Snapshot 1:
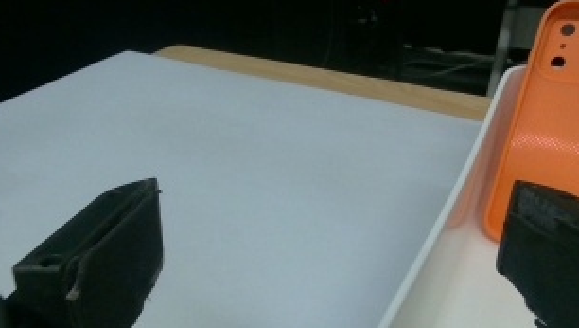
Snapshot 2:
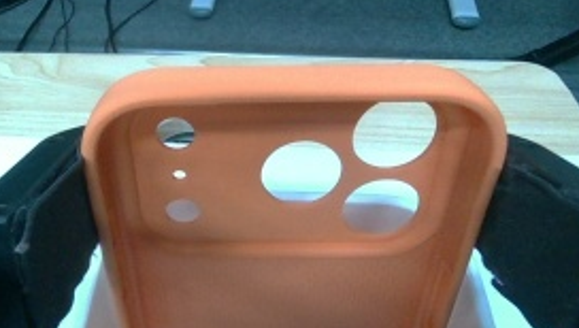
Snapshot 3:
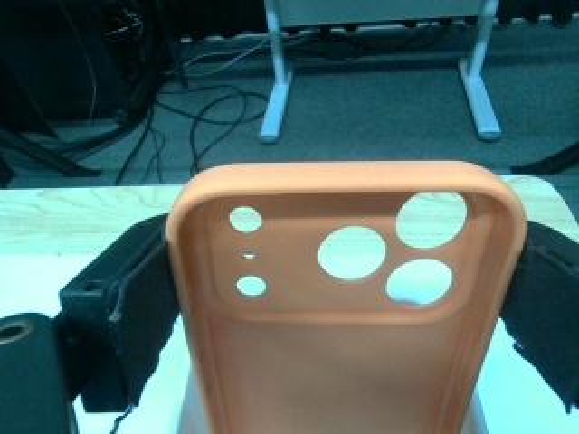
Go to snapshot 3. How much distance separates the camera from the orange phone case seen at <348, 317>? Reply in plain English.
I'd estimate 9.8cm.
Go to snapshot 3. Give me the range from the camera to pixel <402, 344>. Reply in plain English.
Pixel <402, 344> sits about 10.0cm away.
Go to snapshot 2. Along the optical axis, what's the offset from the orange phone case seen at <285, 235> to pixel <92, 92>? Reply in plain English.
About 20.9cm.
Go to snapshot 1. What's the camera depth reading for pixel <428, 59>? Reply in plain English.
Depth: 210.8cm.
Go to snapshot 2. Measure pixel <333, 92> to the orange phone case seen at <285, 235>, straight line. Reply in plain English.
That's roughly 3.7cm.
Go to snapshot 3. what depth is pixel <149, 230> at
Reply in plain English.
8.6cm from the camera.
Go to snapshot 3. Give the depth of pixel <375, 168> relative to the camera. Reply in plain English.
Around 7.8cm.
